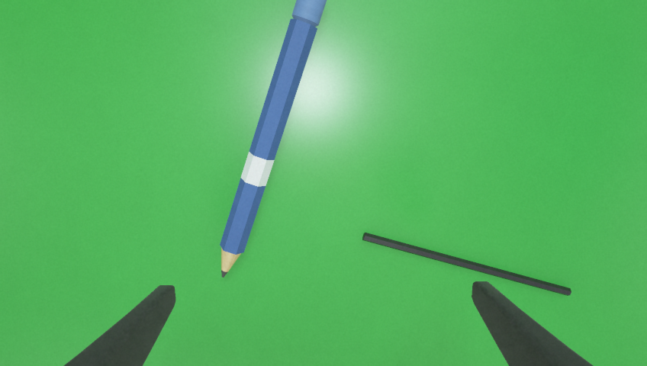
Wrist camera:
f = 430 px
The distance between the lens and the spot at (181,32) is five inches.
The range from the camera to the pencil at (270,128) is five inches.
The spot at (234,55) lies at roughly five inches from the camera.
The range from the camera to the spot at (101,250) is six inches.
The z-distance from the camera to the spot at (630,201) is six inches.
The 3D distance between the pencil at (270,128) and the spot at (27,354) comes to five inches.
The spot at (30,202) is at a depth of six inches.
